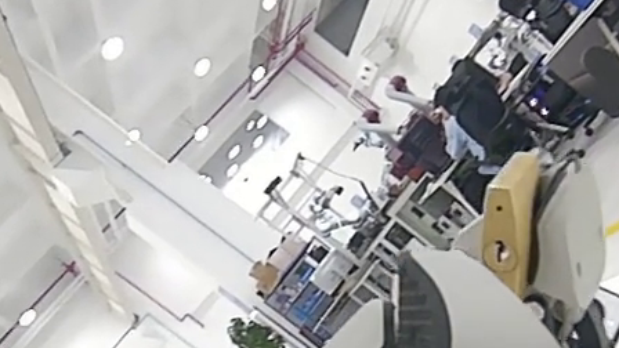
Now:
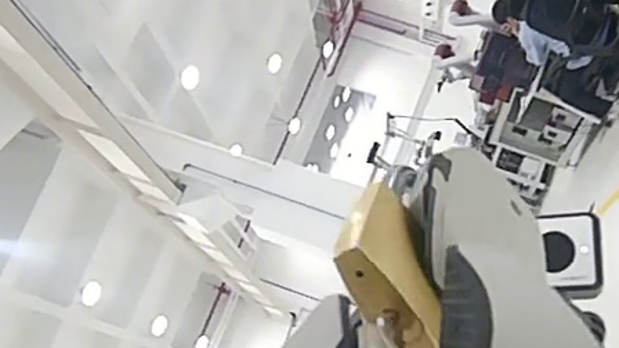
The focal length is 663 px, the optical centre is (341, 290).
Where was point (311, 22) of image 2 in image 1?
[251, 43]
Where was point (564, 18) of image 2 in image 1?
[489, 126]
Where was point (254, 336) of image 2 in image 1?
[88, 327]
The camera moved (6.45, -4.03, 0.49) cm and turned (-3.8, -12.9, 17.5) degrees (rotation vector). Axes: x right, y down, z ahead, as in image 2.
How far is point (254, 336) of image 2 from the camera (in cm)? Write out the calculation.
Match in image 1: (88, 327)
Lens distortion: small
With the camera's turn undone = (88, 327) rotated by (3.8, 12.9, -17.5) degrees = (261, 331)
Disparity in x = 261 - 254 = 7 px, too small to triangulate
Depth by eye ≈ 702.4 cm
